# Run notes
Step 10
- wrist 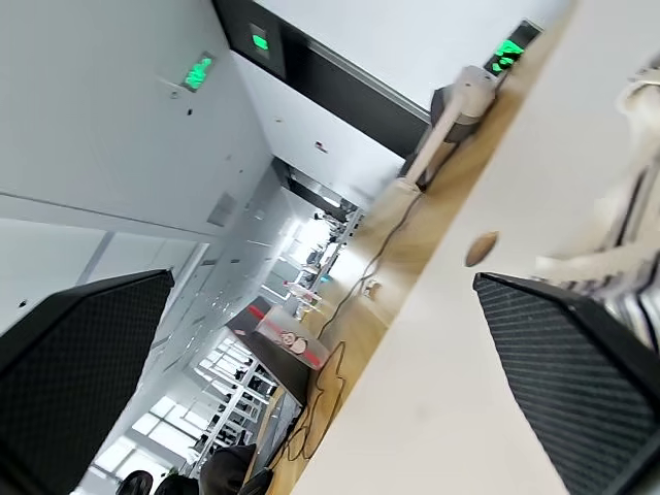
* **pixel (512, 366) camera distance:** 75 millimeters
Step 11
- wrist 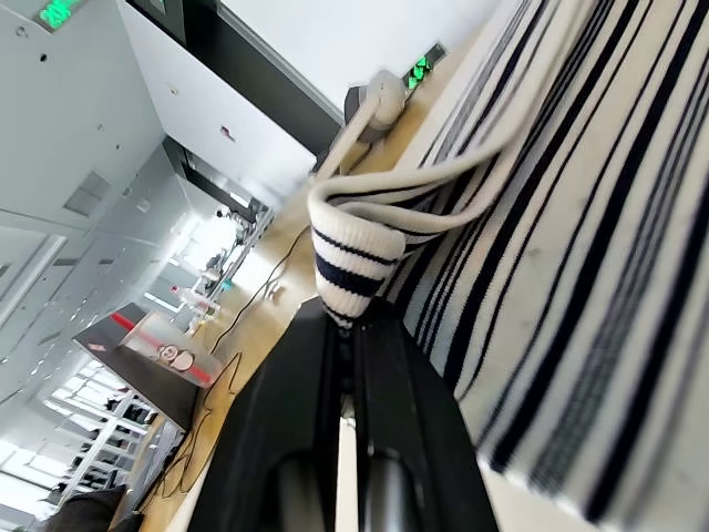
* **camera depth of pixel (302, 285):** 550 millimeters
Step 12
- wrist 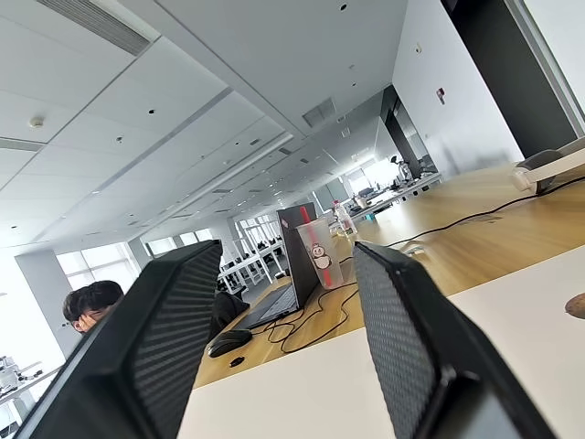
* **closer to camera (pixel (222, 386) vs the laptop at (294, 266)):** Pixel (222, 386)
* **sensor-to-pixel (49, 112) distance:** 2212 millimeters
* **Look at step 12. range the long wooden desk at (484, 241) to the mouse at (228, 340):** 551 millimeters
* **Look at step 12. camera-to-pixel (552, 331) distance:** 228 millimeters
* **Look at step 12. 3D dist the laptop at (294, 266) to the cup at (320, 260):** 68 millimeters
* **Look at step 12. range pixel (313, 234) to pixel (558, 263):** 448 millimeters
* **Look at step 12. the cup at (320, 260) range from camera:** 678 millimeters
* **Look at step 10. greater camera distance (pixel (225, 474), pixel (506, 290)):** Pixel (225, 474)
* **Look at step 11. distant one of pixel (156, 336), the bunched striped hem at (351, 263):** Pixel (156, 336)
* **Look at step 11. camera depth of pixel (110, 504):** 710 millimeters
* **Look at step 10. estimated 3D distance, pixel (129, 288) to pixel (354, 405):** 387 millimeters
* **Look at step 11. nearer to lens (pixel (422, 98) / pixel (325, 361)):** Pixel (325, 361)
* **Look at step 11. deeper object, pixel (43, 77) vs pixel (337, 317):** Pixel (43, 77)
